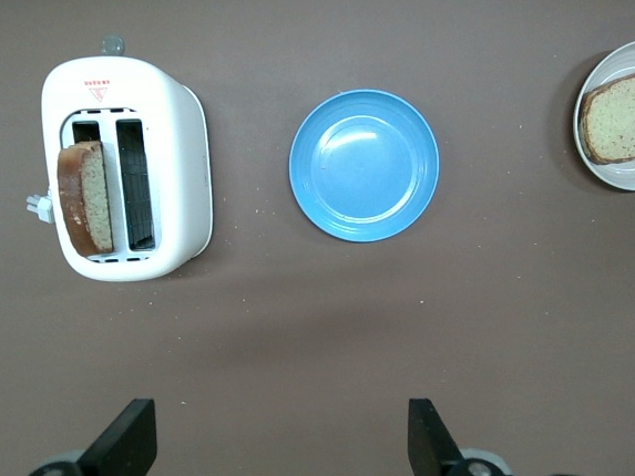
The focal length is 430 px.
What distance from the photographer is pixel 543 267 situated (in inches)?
24.84

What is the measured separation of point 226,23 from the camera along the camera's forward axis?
555 mm

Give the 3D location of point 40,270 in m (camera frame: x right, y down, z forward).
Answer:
(-0.384, 0.045, 0.583)

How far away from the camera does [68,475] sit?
101 millimetres

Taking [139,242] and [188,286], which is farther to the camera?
[188,286]

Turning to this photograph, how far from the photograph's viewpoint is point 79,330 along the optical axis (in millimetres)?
598

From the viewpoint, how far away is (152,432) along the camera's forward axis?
0.147 meters

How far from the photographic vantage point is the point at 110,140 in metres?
0.418

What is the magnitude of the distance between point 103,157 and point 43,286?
0.279 meters

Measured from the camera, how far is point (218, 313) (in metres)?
0.609

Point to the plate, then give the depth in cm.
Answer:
(633, 175), 60.5 cm

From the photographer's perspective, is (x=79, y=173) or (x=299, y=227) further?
(x=299, y=227)

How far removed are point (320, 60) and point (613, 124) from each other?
1.317 feet

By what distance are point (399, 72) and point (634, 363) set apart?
57.0cm

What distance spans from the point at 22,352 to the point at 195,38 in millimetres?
499

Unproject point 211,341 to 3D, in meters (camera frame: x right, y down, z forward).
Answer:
(-0.154, 0.150, 0.614)

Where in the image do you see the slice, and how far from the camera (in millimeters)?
[626, 113], 579 millimeters

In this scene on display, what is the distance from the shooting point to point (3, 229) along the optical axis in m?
0.572

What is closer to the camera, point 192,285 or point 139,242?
point 139,242
